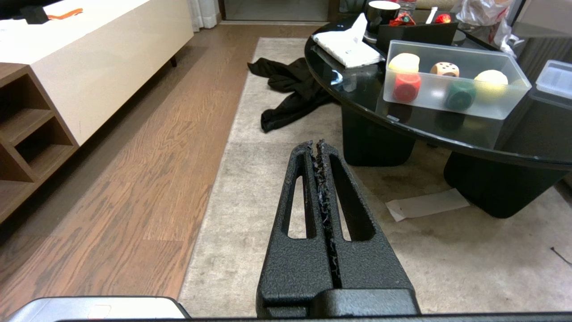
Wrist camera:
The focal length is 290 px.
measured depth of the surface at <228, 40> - 84 in.
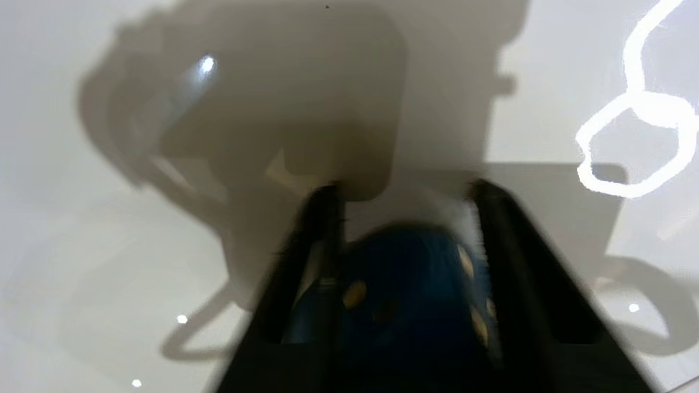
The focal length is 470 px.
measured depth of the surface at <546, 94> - 5 in.
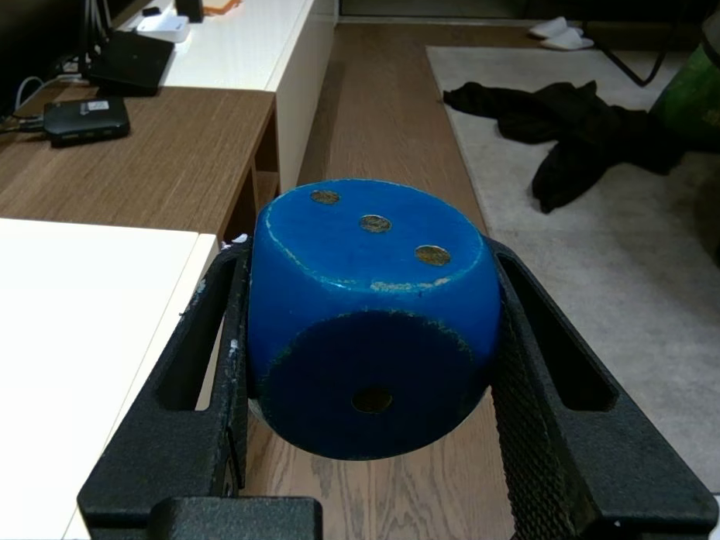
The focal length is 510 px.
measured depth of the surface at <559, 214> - 52 in.
